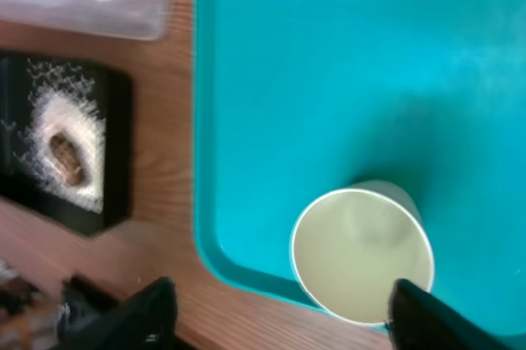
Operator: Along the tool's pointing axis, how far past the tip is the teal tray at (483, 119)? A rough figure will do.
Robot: 5 inches
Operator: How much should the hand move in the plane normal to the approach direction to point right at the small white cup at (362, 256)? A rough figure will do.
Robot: right 2 inches, down 3 inches
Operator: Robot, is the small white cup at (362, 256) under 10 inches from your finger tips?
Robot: yes
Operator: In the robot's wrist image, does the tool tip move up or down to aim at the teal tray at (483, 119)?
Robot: up
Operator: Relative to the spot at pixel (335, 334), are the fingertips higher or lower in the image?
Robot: higher
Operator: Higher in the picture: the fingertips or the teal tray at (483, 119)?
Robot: the teal tray at (483, 119)
